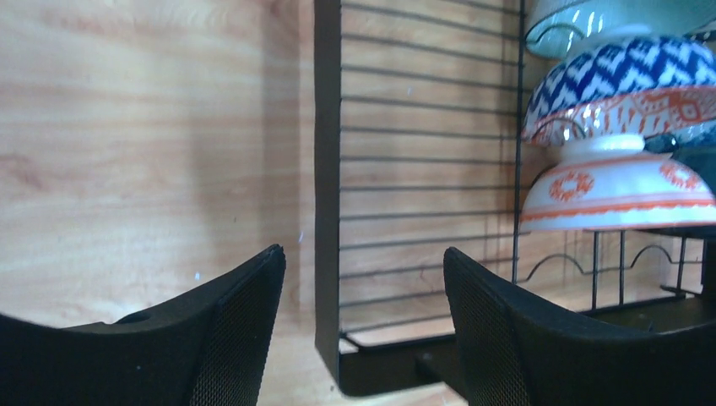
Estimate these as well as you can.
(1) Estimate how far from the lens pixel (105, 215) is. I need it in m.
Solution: ~0.192 m
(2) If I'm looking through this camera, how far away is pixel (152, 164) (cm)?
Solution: ~19.9 cm
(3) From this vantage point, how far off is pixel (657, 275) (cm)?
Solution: ~37.8 cm
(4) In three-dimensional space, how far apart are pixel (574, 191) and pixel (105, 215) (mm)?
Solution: ~269 mm
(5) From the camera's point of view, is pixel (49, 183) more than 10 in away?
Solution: Nope
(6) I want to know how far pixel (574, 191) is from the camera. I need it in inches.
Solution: ~8.7 in
